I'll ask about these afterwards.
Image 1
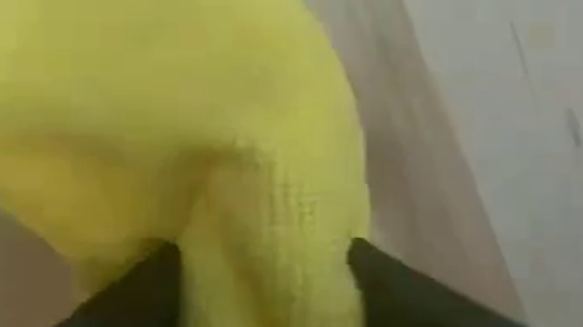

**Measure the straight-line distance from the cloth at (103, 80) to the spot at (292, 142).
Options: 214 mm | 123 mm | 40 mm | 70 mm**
40 mm

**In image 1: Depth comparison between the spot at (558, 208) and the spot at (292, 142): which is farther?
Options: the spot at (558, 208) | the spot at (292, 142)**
the spot at (558, 208)

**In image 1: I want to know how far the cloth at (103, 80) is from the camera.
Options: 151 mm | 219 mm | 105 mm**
105 mm

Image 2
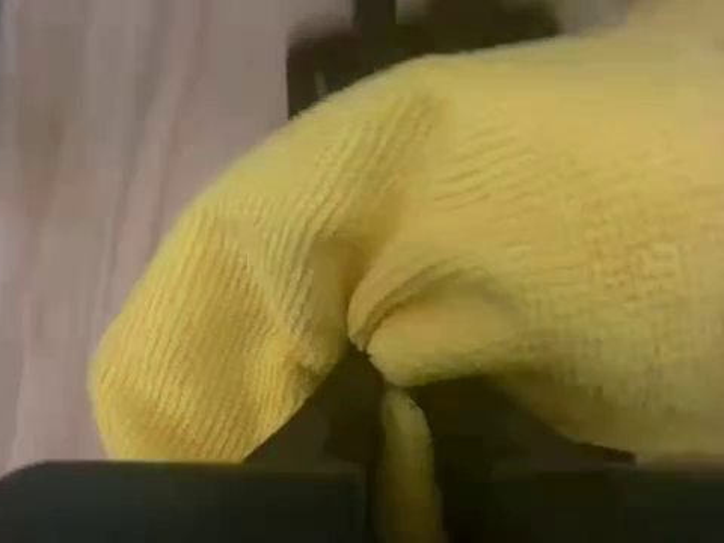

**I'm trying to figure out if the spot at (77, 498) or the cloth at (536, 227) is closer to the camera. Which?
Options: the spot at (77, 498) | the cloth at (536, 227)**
the spot at (77, 498)

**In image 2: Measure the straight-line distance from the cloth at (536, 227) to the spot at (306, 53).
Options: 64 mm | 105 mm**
64 mm

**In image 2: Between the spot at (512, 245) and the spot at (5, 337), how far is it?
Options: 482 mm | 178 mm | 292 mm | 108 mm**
108 mm

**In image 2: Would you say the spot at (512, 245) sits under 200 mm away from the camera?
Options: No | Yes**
Yes

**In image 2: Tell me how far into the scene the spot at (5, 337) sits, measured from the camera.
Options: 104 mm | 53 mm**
104 mm

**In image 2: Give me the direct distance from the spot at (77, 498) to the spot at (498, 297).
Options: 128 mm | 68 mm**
68 mm

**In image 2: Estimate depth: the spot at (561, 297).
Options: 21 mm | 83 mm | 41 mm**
83 mm

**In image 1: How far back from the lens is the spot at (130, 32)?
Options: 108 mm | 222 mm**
108 mm

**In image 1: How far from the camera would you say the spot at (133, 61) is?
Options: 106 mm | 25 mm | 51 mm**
106 mm

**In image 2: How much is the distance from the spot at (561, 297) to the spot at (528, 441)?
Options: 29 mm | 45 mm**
29 mm

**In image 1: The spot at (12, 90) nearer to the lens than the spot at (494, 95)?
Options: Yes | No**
Yes

